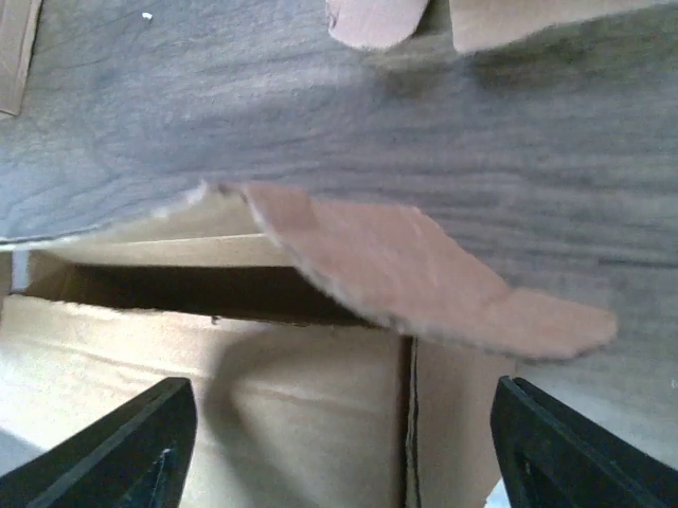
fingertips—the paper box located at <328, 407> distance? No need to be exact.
Looks like 2 centimeters.
